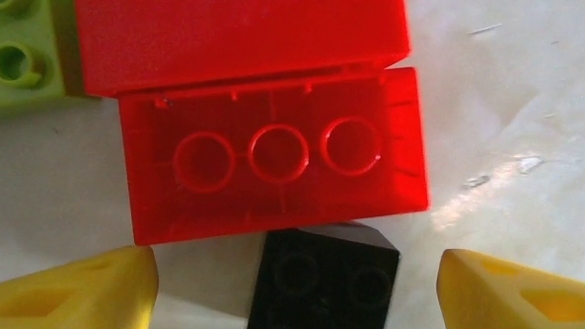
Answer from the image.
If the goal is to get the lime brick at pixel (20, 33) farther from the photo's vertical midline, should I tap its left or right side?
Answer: right
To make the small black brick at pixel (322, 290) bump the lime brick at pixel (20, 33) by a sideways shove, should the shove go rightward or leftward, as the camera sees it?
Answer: leftward
